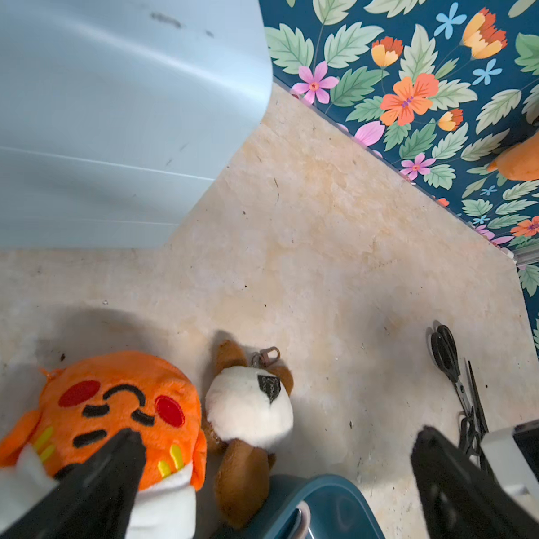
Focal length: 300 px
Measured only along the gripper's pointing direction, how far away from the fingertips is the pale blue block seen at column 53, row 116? approximately 0.045 m
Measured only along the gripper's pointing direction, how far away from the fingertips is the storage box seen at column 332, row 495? approximately 0.059 m
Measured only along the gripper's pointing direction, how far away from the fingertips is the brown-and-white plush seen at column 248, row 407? approximately 0.083 m
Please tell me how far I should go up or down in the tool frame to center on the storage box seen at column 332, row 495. down 0.138 m
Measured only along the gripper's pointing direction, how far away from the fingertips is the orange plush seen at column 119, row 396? approximately 0.047 m
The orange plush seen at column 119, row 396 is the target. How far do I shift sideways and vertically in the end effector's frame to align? left 0.083 m, then down 0.034 m
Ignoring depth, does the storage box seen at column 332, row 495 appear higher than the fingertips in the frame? no
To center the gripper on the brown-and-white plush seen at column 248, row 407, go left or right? left
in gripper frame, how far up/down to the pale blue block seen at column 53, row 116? up 0.086 m
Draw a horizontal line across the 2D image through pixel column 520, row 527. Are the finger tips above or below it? above
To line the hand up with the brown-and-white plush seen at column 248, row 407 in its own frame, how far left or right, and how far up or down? left 0.024 m, then down 0.083 m
